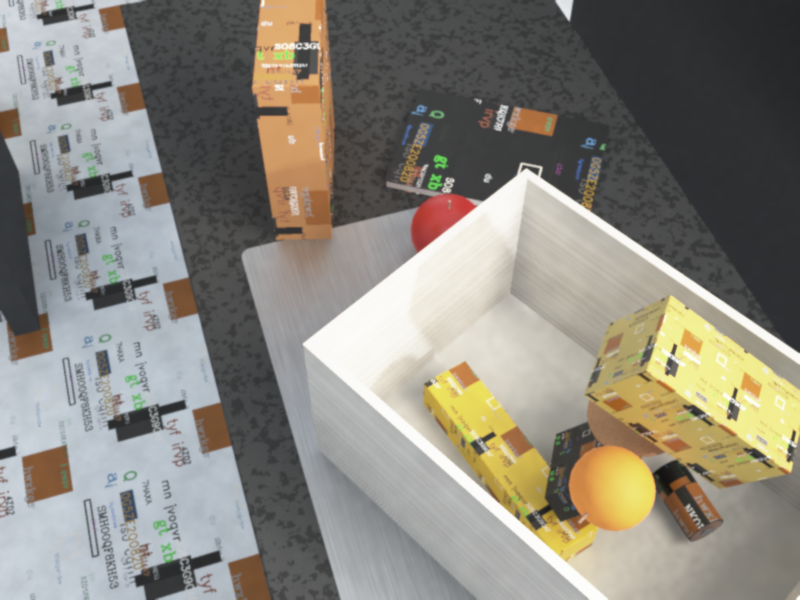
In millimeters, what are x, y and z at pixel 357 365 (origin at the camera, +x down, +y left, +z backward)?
(55, 36, -826)

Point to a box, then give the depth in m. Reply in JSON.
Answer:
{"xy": [502, 458], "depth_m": 0.837}

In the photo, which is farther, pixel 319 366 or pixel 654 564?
pixel 654 564

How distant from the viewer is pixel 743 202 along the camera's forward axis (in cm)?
120.2

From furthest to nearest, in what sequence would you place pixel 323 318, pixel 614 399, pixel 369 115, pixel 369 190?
pixel 369 115, pixel 369 190, pixel 323 318, pixel 614 399

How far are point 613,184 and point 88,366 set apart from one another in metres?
1.334

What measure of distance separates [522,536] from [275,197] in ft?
1.509

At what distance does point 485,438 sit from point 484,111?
43.9 centimetres

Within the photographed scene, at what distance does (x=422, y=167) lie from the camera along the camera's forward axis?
1079 mm

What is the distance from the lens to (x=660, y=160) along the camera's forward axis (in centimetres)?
110.1

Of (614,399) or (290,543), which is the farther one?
(290,543)

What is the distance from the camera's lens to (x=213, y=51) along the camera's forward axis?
1.211 m

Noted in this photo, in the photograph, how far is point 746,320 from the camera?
0.764 meters

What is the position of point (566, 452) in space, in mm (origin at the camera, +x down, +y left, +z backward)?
(129, -141, -833)

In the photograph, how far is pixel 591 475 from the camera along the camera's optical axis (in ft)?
2.348

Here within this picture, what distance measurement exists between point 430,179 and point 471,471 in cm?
34.5

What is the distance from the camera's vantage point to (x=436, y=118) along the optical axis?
112.4cm

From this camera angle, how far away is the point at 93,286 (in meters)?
2.169

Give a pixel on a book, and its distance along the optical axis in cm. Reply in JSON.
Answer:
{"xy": [493, 149], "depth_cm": 109.5}
